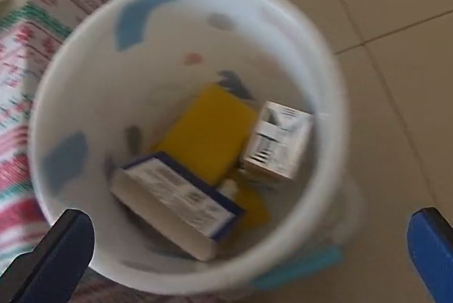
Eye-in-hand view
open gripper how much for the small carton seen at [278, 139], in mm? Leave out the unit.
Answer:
38
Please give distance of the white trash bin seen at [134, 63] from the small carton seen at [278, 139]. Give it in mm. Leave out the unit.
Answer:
124
